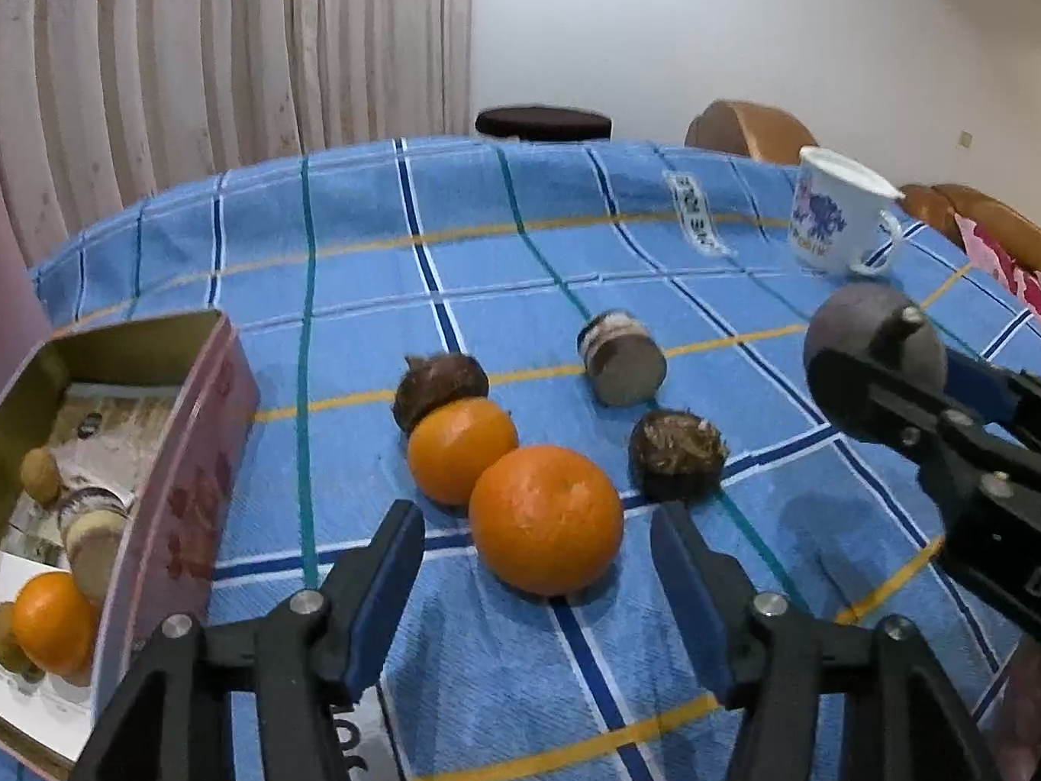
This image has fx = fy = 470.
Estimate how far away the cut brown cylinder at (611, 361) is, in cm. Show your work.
True size: about 3.4 cm
Opposite edges: (585, 371), (658, 345)
Size in the image = sqrt((658 - 585)^2 + (371 - 345)^2) = 77 px
Depth = focal length * true size / size in the image = 470 * 3.4 / 77 = 20.8 cm
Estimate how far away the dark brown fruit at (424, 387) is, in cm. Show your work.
True size: about 3.7 cm
Opposite edges: (392, 404), (477, 361)
Size in the image = sqrt((477 - 392)^2 + (404 - 361)^2) = 95 px
Depth = focal length * true size / size in the image = 470 * 3.7 / 95 = 18.3 cm
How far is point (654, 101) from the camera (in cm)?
212.7
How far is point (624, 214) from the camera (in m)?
0.360
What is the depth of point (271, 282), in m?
0.279
